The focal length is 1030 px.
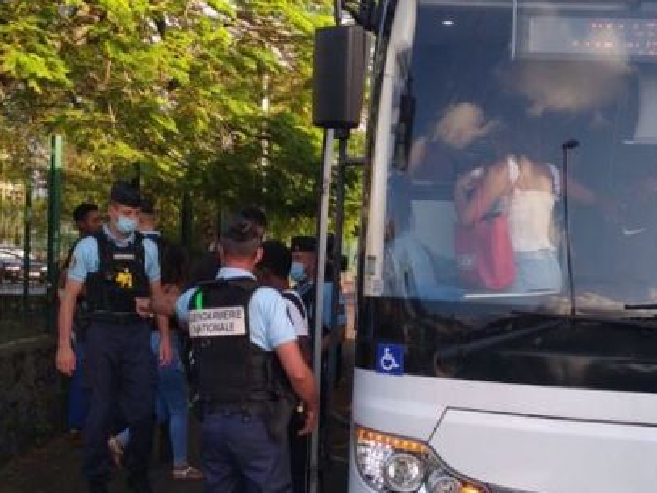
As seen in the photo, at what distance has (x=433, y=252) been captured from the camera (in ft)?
12.9

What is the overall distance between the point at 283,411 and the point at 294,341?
0.32 metres

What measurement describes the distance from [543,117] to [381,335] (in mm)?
1036

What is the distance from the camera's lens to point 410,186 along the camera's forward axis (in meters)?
4.02

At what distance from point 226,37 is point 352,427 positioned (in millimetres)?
6772

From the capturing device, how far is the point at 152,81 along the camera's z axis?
9.71m

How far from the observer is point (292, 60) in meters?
11.2

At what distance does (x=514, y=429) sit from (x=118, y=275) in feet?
10.7

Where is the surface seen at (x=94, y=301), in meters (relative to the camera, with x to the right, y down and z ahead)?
(-1.41, 0.33, 6.19)

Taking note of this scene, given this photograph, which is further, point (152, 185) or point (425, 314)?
point (152, 185)

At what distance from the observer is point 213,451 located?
435 cm

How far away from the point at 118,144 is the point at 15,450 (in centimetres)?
325

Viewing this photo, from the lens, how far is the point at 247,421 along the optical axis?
168 inches

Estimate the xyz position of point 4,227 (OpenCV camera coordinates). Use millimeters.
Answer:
(-2800, -167, 8875)

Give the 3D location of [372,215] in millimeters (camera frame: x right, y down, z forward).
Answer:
(172, -121, 4057)

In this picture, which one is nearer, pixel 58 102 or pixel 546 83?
pixel 546 83

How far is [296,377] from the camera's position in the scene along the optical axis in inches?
168

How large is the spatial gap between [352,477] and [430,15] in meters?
1.83

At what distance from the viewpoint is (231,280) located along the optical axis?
4333mm

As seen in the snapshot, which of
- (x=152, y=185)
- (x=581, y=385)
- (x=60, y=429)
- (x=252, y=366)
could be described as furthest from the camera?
(x=152, y=185)

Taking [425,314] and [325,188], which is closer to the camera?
[425,314]

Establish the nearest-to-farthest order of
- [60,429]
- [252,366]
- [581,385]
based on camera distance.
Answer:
[581,385], [252,366], [60,429]

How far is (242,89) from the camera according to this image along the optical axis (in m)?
10.9
